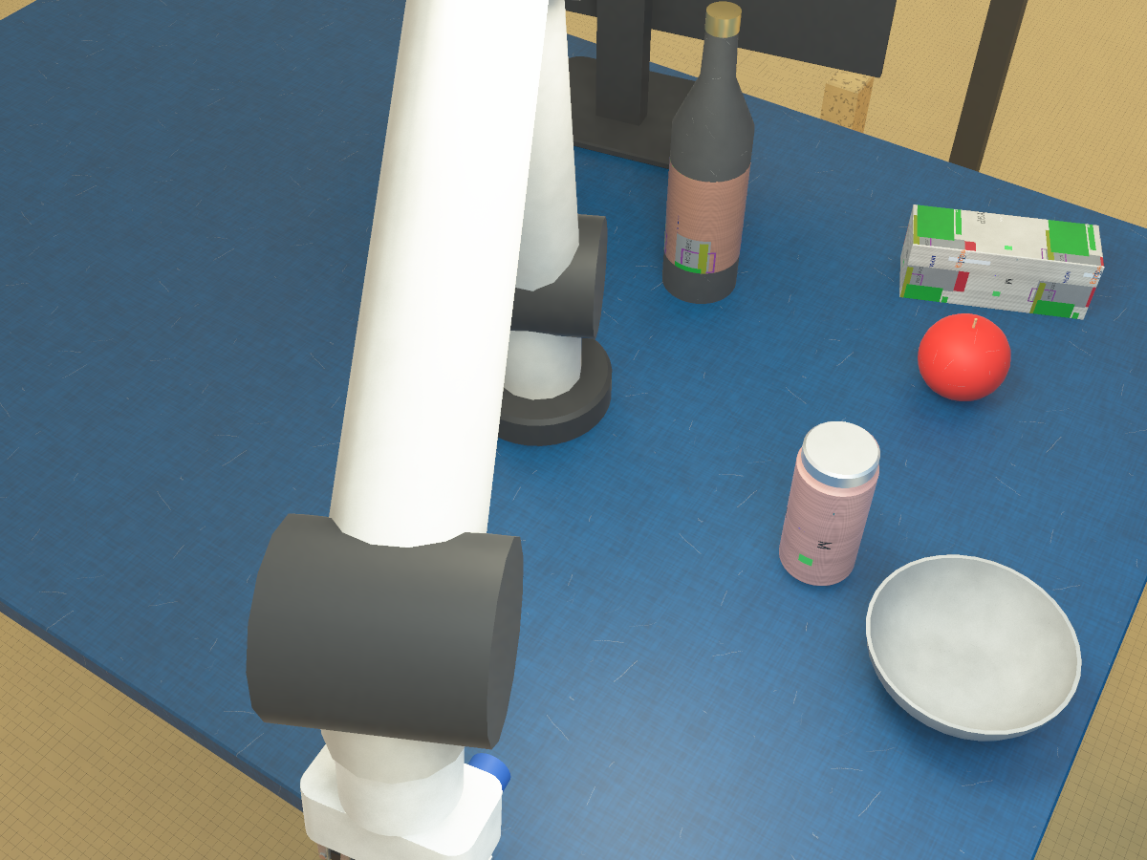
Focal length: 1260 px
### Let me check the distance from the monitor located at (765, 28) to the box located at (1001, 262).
36.0 cm

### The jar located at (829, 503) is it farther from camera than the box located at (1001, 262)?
no

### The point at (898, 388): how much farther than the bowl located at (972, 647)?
19.6 cm

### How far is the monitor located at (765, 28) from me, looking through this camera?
134.2 cm

